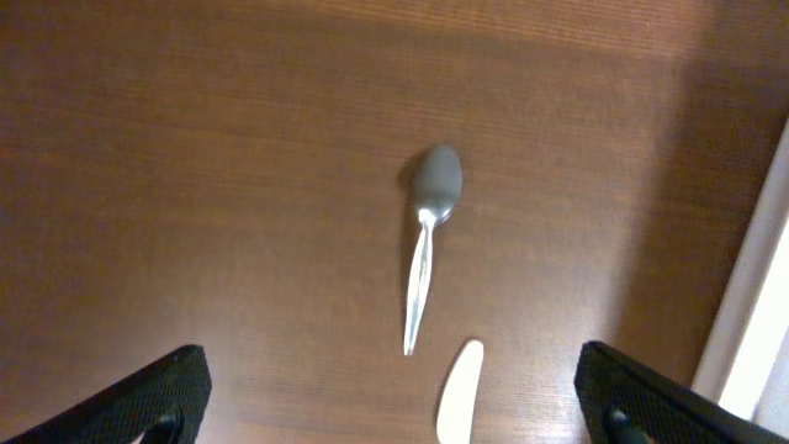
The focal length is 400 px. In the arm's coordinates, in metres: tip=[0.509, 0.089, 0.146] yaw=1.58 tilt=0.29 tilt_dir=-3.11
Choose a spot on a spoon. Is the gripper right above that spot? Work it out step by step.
Spoon: pixel (439, 174)
Going straight down, the gripper lands at: (396, 235)
Gap right in the picture ~ 0.024 m
Gap up in the picture ~ 0.038 m
Picture right, in the arm's axes = (cos(yaw), sin(yaw)) = (cos(1.58), sin(1.58)) = (-0.009, 1.000)
Picture up, in the arm's axes = (-sin(yaw), cos(yaw)) = (-1.000, -0.009)
Move = gap right * picture right + gap up * picture up = 0.024 * (-0.009, 1.000) + 0.038 * (-1.000, -0.009) = (-0.038, 0.024) m
Goal = tip + move = (0.509, 0.089) + (-0.038, 0.024) = (0.471, 0.113) m
Distance to move = sqrt((-0.038)**2 + 0.024**2) = 0.045 m
Lined up (within 0.02 m)? 0.045 >= 0.02, so no
